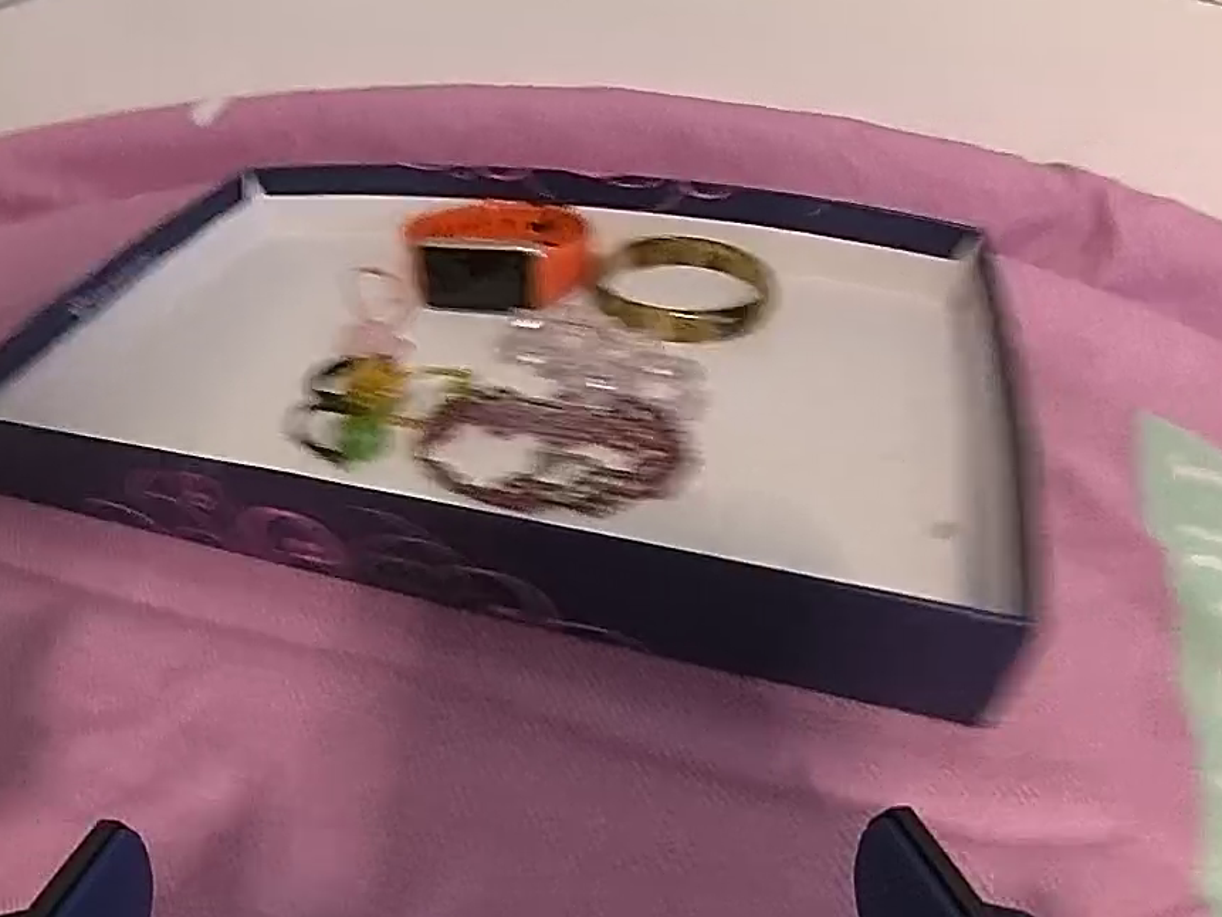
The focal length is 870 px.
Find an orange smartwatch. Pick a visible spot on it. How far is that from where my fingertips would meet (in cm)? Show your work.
Where the fingertips would meet: at (506, 824), depth ≈ 12.9 cm
Orange smartwatch: at (481, 259), depth ≈ 26.3 cm
Forward = object depth − fingertip depth = 26.3 − 12.9 = 13.4 cm
Right of the fingertips ≈ -0.7 cm
Down from the fingertips ≈ -14.0 cm
Total distance = √(forward² + right² + down²) = √(13.4² + (-0.7)² + (-14.0)²) = 19.4 cm
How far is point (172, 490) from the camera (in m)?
0.200
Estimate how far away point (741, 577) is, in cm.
15.1
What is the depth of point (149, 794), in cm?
16.2
